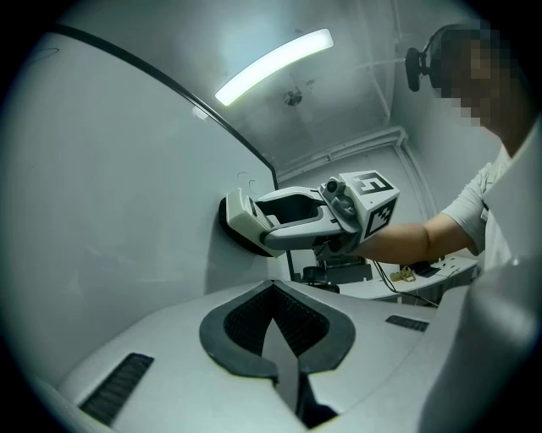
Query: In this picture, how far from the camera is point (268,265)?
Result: 8.7in
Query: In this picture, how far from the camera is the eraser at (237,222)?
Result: 4.9in
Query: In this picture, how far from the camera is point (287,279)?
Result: 10.6in
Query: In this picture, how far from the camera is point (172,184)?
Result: 4.1in
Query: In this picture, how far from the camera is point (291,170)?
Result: 85.7in
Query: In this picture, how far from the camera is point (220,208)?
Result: 5.9in
